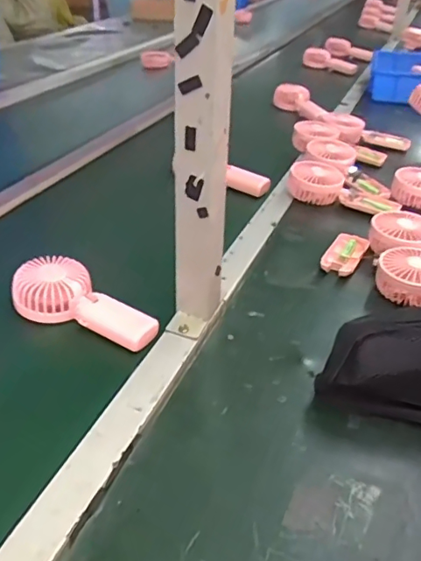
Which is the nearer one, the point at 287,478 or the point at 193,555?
the point at 193,555

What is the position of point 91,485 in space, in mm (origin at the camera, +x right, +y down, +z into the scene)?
(-98, 168, 425)

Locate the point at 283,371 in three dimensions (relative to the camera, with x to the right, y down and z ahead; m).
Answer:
(0.076, 0.096, 0.544)

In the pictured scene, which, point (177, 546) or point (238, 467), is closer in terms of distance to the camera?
point (177, 546)

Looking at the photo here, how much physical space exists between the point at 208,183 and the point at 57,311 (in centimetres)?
23.2

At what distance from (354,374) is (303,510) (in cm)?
13.1

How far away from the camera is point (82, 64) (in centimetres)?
165.0

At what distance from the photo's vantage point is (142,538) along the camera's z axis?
395mm

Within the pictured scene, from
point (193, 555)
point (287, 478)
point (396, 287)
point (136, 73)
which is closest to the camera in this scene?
point (193, 555)

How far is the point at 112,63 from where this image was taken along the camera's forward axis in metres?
1.649

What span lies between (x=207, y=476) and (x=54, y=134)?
43.42 inches

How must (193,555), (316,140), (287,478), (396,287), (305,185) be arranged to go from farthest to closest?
(316,140)
(305,185)
(396,287)
(287,478)
(193,555)

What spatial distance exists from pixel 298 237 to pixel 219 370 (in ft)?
0.989

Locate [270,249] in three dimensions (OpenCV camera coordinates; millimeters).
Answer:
(84, -42, 725)

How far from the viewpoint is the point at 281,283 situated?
66.5 cm

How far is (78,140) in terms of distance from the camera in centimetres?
137.6

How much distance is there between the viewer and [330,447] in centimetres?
46.9

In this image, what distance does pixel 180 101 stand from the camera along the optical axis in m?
0.462

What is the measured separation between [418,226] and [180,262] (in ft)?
1.142

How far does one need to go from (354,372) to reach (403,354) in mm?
46

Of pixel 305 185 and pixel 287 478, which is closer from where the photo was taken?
pixel 287 478

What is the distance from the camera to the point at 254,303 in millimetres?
631

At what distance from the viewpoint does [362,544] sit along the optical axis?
391 mm
